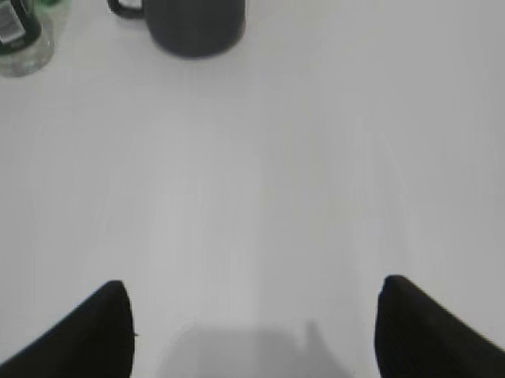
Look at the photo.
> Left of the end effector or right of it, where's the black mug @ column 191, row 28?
left
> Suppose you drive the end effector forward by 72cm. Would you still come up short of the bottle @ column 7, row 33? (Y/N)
N
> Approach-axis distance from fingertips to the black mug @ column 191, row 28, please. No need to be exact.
32cm
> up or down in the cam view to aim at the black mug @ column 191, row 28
up
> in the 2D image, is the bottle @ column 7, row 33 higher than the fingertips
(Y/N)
Y
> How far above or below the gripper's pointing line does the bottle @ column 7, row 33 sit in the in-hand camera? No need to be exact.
up by 5cm
